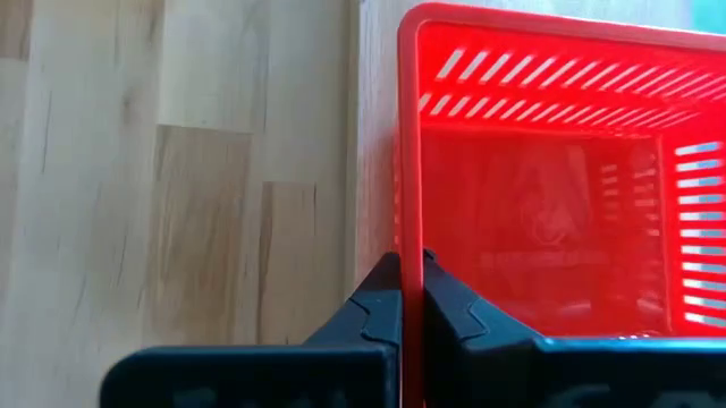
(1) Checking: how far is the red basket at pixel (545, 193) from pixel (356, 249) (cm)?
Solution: 9.8 cm.
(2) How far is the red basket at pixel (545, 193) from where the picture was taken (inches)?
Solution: 7.2 in.
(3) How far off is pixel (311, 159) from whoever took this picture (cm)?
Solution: 17.9 cm.
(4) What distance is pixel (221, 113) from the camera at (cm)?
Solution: 16.5 cm.
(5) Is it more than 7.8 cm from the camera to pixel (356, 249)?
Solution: Yes.
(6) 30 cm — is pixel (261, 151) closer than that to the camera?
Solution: Yes.
